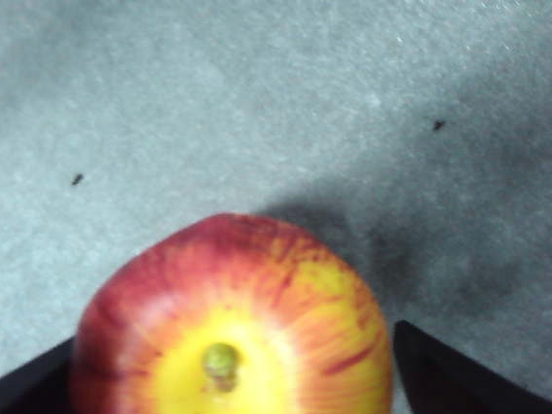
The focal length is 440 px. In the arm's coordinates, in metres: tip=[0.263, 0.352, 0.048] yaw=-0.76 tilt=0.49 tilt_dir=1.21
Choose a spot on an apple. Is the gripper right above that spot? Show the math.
Apple: pixel (234, 346)
Spot straight below the gripper: (252, 336)
Error right in the image ≈ 0.005 m (measured parallel to the ground, though from here the point appears left of the landing spot)
Error up in the image ≈ 0.005 m (measured parallel to the ground, though from here the point appears below the landing spot)
Image right, in the arm's axes = (cos(yaw), sin(yaw)) = (cos(-0.76), sin(-0.76)) = (0.725, -0.689)
Image up, in the arm's axes = (-sin(yaw), cos(yaw)) = (0.689, 0.725)
Move = error right * image right + error up * image up = 0.005 * (0.725, -0.689) + 0.005 * (0.689, 0.725) = (0.007, 0.000) m
Goal = tip + move = (0.263, 0.352) + (0.007, 0.000) = (0.270, 0.352) m
Length of the move = sqrt(0.007^2 + 0.000^2) = 0.007 m
Lined up (within 0.02 m)? 0.007 < 0.02, so yes
